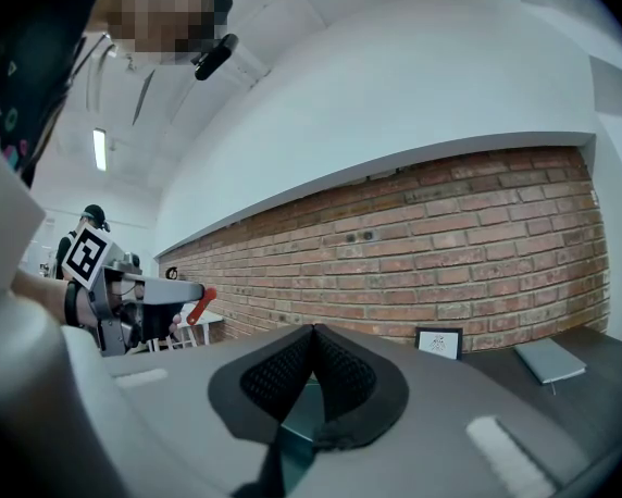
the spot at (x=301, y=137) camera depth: 64.3 centimeters
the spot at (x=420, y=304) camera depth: 47.0 centimeters
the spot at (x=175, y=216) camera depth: 173.2 centimeters
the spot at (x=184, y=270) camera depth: 167.2 centimeters
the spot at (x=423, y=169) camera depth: 48.3 centimeters
